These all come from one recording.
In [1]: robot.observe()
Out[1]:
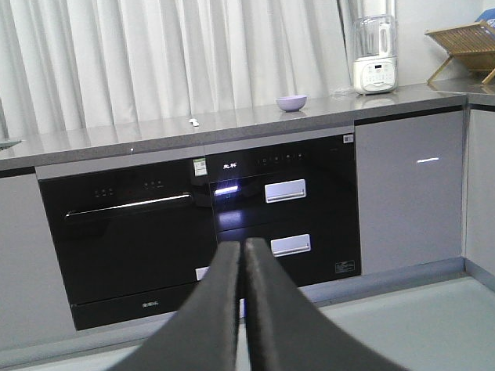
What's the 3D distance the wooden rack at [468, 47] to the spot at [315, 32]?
distance from the wooden rack at [468, 47] to the spot at [315, 32] is roughly 2.4 feet
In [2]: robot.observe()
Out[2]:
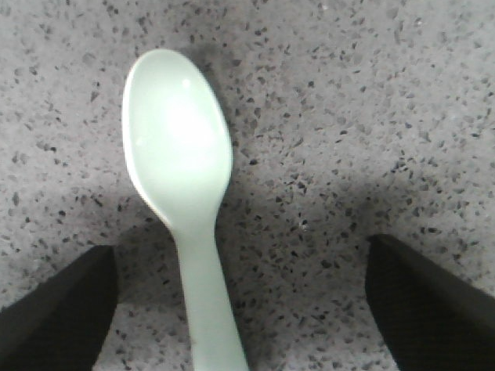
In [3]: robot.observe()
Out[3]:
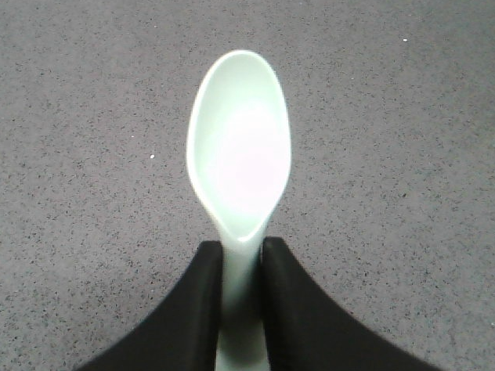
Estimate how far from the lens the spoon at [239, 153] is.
The spoon at [239, 153] sits 0.4 feet from the camera.
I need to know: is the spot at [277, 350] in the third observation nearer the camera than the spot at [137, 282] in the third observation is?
Yes.
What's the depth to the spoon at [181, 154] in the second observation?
Measured from the camera, the spoon at [181, 154] in the second observation is 0.4 feet away.
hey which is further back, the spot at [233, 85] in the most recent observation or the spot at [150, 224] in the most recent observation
From the camera's viewpoint, the farther of the spot at [233, 85] in the most recent observation and the spot at [150, 224] in the most recent observation is the spot at [150, 224] in the most recent observation.
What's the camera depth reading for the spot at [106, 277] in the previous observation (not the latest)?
The depth of the spot at [106, 277] in the previous observation (not the latest) is 0.3 feet.
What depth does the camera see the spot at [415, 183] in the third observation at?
The spot at [415, 183] in the third observation has a depth from the camera of 1.6 feet.
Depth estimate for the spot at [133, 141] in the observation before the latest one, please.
The distance from the camera to the spot at [133, 141] in the observation before the latest one is 0.4 feet.
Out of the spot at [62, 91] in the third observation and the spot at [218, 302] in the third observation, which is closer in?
For the spot at [62, 91] in the third observation versus the spot at [218, 302] in the third observation, closer to the camera is the spot at [218, 302] in the third observation.
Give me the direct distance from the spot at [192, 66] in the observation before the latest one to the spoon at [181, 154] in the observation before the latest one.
The Euclidean distance from the spot at [192, 66] in the observation before the latest one to the spoon at [181, 154] in the observation before the latest one measures 0.1 feet.
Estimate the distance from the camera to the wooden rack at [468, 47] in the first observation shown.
Relative to the camera, the wooden rack at [468, 47] in the first observation shown sits at a depth of 6.2 feet.
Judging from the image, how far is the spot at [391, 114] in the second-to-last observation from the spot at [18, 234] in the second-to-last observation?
The segment joining the spot at [391, 114] in the second-to-last observation and the spot at [18, 234] in the second-to-last observation has a length of 0.4 feet.
